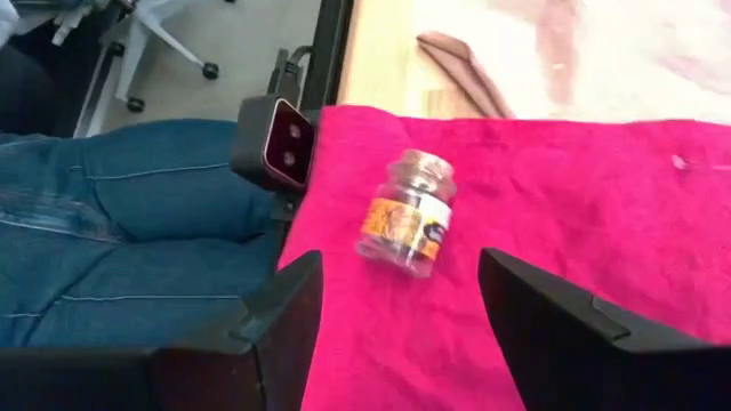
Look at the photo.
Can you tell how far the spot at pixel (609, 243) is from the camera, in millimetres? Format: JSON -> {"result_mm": 172}
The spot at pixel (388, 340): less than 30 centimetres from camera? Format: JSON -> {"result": true}
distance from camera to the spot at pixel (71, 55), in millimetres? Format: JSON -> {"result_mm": 1499}
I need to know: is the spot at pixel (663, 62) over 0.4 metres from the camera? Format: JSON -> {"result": false}
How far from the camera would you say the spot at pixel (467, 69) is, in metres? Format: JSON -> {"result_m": 0.222}
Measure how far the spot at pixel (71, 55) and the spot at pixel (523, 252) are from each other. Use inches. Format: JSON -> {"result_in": 76.3}
